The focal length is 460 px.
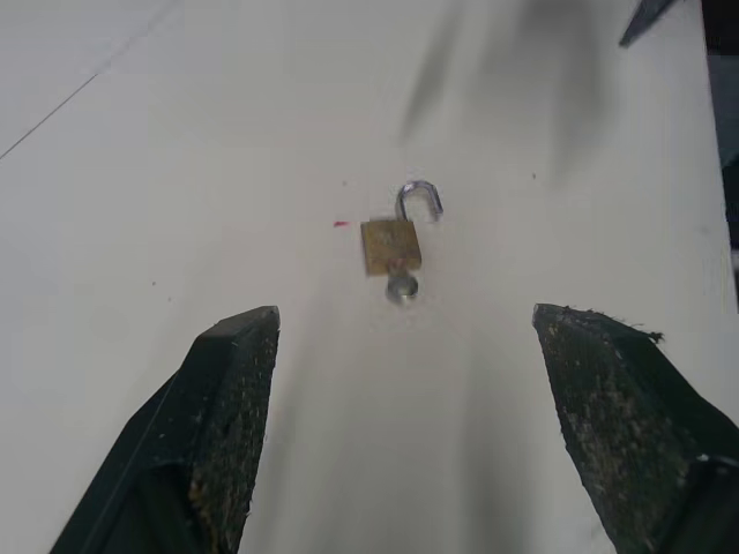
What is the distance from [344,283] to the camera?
0.191 metres

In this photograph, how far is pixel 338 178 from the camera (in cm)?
22.6

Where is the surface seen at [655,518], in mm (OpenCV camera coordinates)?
(39, 33, 62)

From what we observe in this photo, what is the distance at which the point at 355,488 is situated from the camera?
140 mm

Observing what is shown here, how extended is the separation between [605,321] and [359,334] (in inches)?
4.13

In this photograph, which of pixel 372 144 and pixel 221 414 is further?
pixel 372 144

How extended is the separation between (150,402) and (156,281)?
14.7cm

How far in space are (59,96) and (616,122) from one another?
1.101ft

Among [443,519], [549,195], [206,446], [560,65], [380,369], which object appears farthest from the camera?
[560,65]

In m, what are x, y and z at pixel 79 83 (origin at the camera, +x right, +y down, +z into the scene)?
(-0.193, -0.130, 0.299)

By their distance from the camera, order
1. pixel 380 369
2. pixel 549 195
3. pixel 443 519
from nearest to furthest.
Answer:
pixel 443 519, pixel 380 369, pixel 549 195

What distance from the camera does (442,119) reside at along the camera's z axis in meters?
0.244

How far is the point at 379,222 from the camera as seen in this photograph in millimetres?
206

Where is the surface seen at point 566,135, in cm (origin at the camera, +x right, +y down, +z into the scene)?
(9.9, -7.3, 22.8)

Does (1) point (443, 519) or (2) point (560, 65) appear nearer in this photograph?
(1) point (443, 519)

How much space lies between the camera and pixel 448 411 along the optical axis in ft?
0.513

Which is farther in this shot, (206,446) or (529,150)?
(529,150)

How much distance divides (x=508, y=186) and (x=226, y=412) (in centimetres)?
18.0

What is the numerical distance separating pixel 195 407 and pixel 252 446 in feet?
0.060

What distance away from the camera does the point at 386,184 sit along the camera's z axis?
22.1cm

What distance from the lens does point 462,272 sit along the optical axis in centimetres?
18.8

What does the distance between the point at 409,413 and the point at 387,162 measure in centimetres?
12.8

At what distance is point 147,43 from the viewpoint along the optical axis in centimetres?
32.1
